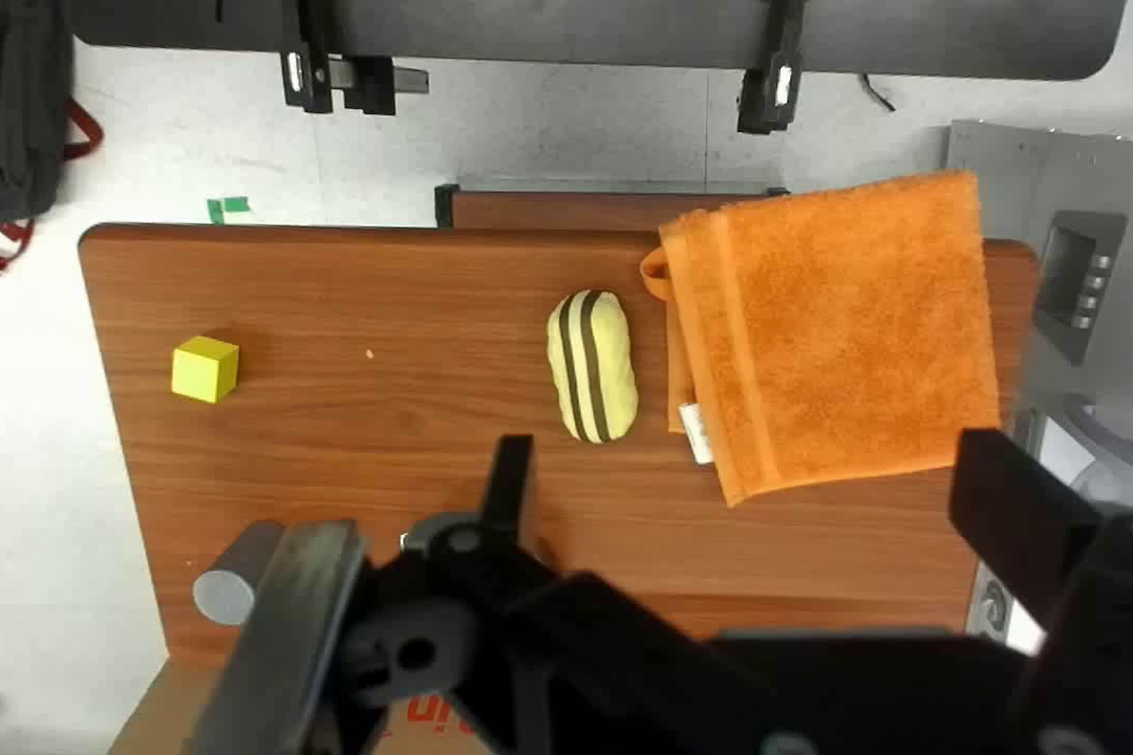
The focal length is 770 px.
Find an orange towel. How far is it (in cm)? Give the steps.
Pixel: (821, 286)
Edges: (668, 365), (988, 311)
Apparent size = √((988 − 668)² + (365 − 311)²) = 325 px
Actual size ≈ 18.2 cm
Depth = focal length × actual size ÷ apparent size = 770 × 18.2 ÷ 325 = 43.1 cm
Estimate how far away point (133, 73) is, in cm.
118.3
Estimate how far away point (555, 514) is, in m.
0.535
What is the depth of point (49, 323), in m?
1.346
